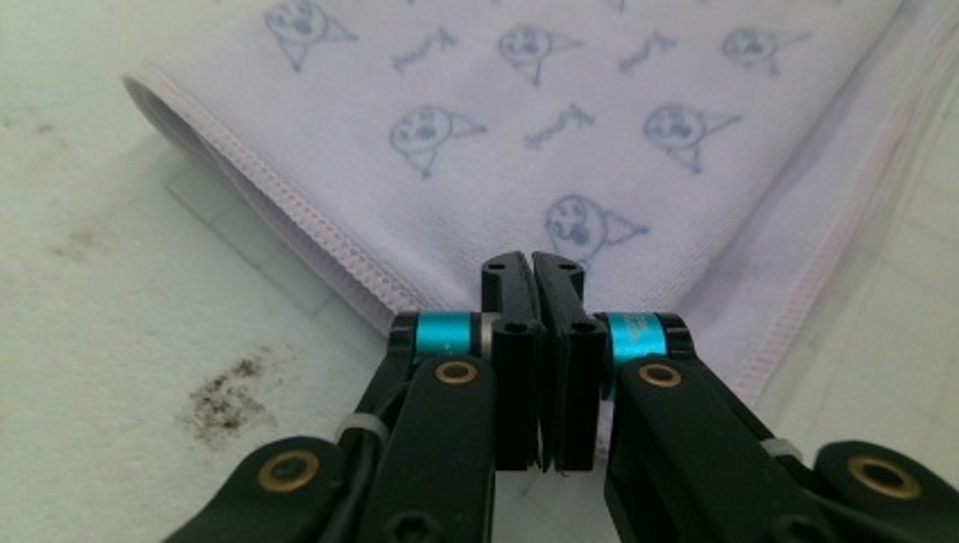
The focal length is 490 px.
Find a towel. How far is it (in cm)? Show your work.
Location: (437, 134)
Edge pixels: (249, 199), (869, 199)
Span in pixels = 869 − 249 = 620 px
Physical span ≈ 18.8 cm
Depth = focal length × physical span / span in pixels = 490 × 18.8 / 620 = 14.9 cm
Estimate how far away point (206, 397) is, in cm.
12.2
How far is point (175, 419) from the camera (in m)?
0.119
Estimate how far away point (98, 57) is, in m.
0.185
